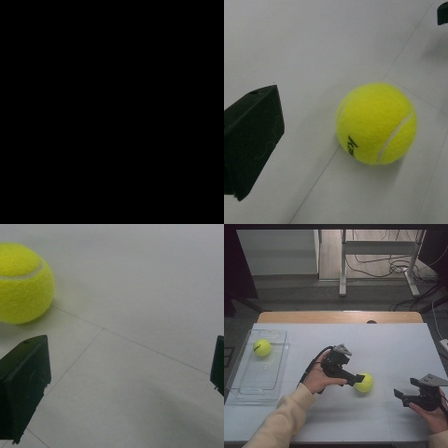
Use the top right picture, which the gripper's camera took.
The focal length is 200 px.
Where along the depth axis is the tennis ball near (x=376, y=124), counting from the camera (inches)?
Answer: I'd say 5 in.
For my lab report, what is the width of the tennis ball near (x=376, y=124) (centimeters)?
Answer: roughly 6 cm
